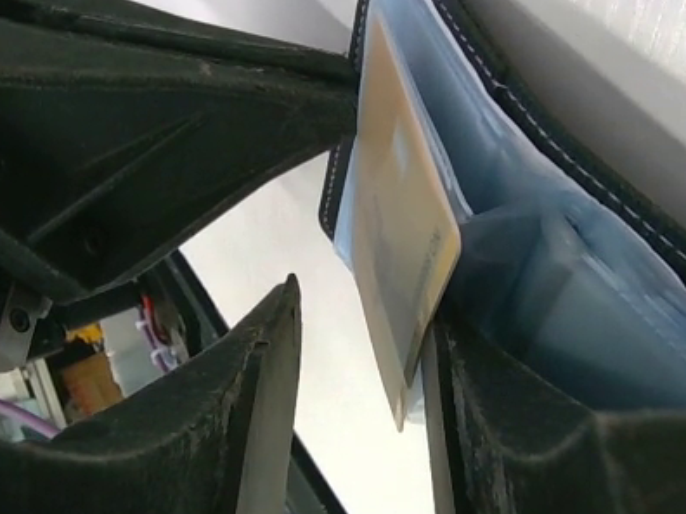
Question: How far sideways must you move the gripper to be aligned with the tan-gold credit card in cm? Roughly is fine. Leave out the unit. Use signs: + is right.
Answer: 1

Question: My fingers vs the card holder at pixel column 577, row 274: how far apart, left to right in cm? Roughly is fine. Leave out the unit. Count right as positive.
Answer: 3

